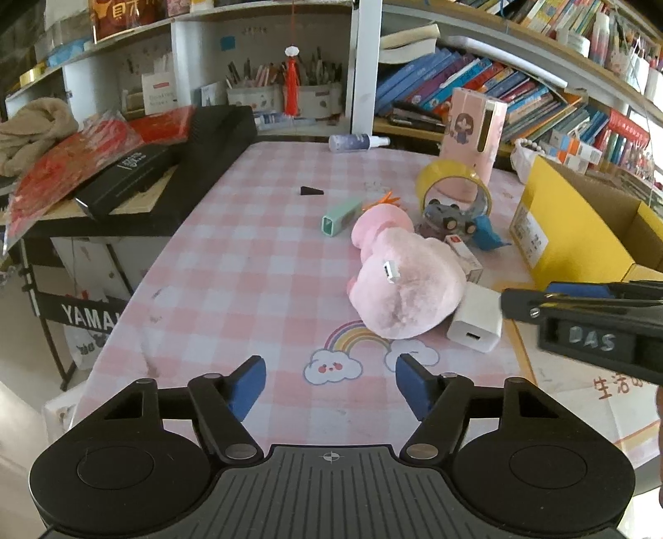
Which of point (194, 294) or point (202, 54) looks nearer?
point (194, 294)

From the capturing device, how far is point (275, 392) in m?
0.210

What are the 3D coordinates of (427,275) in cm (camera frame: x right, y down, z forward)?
(6.4, -0.8, 20.3)

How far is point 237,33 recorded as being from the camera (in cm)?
62.1

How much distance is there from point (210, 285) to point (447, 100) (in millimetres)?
611

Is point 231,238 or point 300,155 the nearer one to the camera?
point 231,238

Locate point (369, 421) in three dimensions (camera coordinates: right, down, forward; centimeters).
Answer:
(2.5, 9.2, 19.8)

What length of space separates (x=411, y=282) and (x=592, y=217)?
200 mm

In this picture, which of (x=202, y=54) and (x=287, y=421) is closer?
(x=287, y=421)

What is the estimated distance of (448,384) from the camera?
0.093 metres

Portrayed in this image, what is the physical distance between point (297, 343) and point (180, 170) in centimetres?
34.2

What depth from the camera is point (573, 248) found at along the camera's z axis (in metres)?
0.237

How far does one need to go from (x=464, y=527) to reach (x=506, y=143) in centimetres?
77.8

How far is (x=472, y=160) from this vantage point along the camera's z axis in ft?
1.250

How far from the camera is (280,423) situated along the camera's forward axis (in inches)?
7.61

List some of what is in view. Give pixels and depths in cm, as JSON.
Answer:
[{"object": "white charger block", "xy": [476, 321], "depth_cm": 23.0}, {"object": "spray bottle", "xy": [356, 143], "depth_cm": 52.4}, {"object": "pink plush toy", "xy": [404, 285], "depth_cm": 20.0}, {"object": "pink cylinder", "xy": [473, 157], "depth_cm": 37.7}, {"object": "pink checked table", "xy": [248, 270], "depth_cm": 29.8}]

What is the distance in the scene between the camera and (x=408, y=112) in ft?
1.844

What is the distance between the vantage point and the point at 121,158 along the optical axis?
402 millimetres
